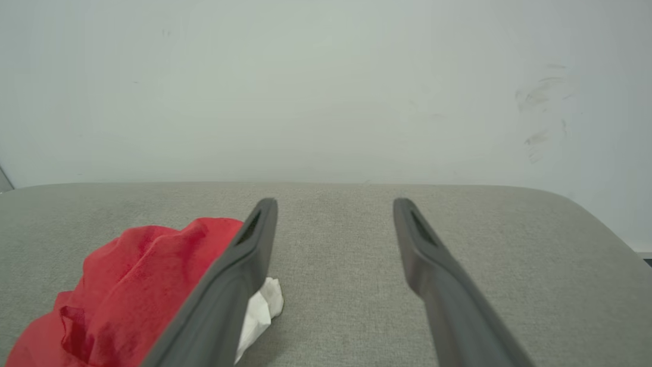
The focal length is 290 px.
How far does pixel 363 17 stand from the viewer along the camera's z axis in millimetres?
531

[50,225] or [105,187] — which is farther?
[105,187]

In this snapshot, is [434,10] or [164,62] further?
[164,62]

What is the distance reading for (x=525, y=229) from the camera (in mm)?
365

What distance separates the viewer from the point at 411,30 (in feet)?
1.74

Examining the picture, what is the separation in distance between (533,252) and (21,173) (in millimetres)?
1216

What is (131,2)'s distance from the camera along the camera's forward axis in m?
0.56

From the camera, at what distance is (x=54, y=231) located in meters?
0.41

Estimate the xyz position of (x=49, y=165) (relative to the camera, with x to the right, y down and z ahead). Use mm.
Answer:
(-758, -48, 777)

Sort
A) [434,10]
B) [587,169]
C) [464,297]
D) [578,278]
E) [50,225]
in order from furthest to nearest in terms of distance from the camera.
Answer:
[587,169]
[434,10]
[50,225]
[578,278]
[464,297]

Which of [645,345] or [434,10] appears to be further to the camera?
[434,10]

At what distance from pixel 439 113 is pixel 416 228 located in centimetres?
56.5

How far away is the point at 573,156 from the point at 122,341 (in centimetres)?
79.9

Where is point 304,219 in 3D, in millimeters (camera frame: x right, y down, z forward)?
(-29, 49, 395)

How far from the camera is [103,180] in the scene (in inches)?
30.47

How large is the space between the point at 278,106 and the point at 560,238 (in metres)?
0.54

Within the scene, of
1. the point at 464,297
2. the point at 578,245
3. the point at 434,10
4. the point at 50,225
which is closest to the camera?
the point at 464,297

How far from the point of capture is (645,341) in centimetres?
22.9

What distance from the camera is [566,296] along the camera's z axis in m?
0.27

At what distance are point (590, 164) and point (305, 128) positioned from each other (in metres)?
0.63

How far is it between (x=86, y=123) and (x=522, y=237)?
3.034ft

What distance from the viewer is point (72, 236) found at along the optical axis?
0.39m

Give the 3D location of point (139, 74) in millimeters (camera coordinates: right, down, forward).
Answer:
(-404, -235, 628)
